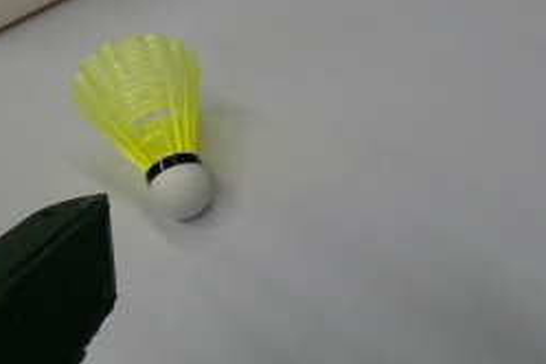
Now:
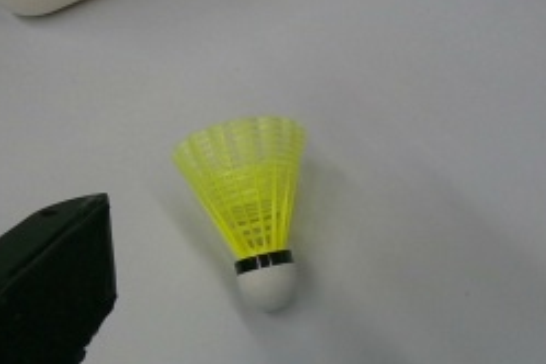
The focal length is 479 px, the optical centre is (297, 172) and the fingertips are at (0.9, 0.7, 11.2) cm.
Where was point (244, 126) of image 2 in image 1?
[132, 45]
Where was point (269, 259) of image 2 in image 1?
[174, 160]
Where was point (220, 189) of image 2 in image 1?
[119, 106]
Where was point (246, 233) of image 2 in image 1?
[150, 143]
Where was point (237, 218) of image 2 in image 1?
[140, 130]
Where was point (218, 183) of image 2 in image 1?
[115, 101]
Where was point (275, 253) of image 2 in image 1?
[180, 154]
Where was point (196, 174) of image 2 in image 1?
[93, 99]
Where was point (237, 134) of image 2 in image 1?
[127, 52]
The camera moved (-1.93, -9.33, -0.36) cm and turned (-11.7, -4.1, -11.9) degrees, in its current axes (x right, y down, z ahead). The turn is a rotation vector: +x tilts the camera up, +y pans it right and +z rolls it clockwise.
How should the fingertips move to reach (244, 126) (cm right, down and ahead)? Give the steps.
In image 1: (132, 45)
Lens distortion: small
Without the rotation = (132, 45) rotated by (11.7, 4.1, 11.9) degrees = (199, -94)
Parallax in y = -94 - 126 = -220 px
Pixels from centre = -94 - 172 = -266 px
Depth = (focal length * move down - pixels from centre * move ahead) / parallax = (479 * (-9.33) - (-266) * (-0.36)) / (-220) = (-4469.07 - 95.76) / (-220) = -4564.83 / (-220) = 20.7 cm
Right of the camera = (x - centre x) * depth / focal length = (244 - 297) * 20.7 / 479 = -2.3 cm
Down from the camera = (y - centre y) * depth / focal length = (126 - 172) * 20.7 / 479 = -2.0 cm
From the fingertips = (right, down, depth) - fingertips = (-2.3, -2.0, 20.7) - (0.9, 0.7, 11.2) = (-3.2, -2.7, 9.5) cm
Is that point where the fingertips would close? no
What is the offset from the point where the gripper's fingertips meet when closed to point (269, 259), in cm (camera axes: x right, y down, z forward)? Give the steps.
In image 1: (174, 160)
Lens distortion: small
Without the rotation = (174, 160) rotated by (11.7, 4.1, 11.9) degrees = (222, 40)
Parallax in y = 40 - 259 = -219 px
Pixels from centre = 40 - 172 = -132 px
Depth = (focal length * move down - pixels from centre * move ahead) / parallax = (479 * (-9.33) - (-132) * (-0.36)) / (-219) = (-4469.07 - 47.52) / (-219) = -4516.59 / (-219) = 20.6 cm
Right of the camera = (x - centre x) * depth / focal length = (269 - 297) * 20.6 / 479 = -1.2 cm
Down from the camera = (y - centre y) * depth / focal length = (259 - 172) * 20.6 / 479 = 3.7 cm
From the fingertips = (right, down, depth) - fingertips = (-1.2, 3.7, 20.6) - (0.9, 0.7, 11.2) = (-2.1, 3.0, 9.4) cm
Is that point where the fingertips would close? no
